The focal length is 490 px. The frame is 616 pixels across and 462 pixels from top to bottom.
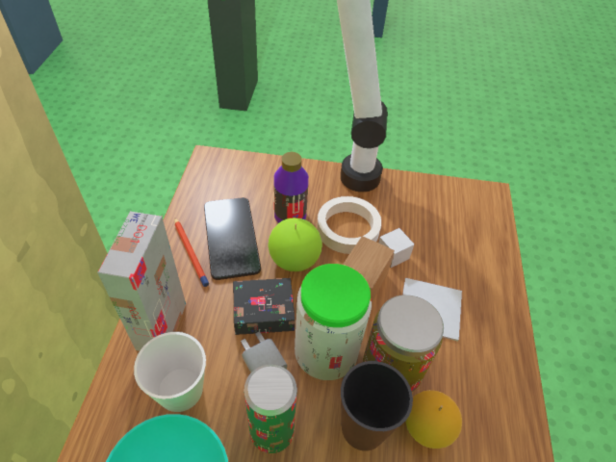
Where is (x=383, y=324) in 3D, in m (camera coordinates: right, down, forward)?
(0.084, 0.105, 0.558)

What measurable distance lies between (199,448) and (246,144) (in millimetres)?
1637

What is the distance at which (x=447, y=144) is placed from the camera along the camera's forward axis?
212.9cm

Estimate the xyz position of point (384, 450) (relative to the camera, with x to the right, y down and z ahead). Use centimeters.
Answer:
(9.0, 25.9, 58.9)

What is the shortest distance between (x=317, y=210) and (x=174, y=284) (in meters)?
0.289

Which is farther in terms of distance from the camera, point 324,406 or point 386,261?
point 386,261

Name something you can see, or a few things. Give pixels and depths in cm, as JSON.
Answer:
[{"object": "cup", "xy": [373, 403], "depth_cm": 60.2}, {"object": "phone", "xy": [231, 239], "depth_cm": 77.1}, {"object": "block", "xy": [397, 245], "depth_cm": 74.2}, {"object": "plug", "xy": [262, 354], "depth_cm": 63.8}]

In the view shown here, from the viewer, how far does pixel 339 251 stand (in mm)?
773

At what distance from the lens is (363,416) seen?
0.609 meters

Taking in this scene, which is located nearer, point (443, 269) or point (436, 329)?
point (436, 329)

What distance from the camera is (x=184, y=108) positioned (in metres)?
2.222

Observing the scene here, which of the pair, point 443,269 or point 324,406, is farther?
point 443,269

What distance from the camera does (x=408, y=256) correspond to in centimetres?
76.5

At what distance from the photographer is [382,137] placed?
76.7 centimetres

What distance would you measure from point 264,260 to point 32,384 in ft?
2.068

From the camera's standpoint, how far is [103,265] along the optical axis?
508 mm

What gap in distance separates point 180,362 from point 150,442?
10.0 cm

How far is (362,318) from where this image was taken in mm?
548
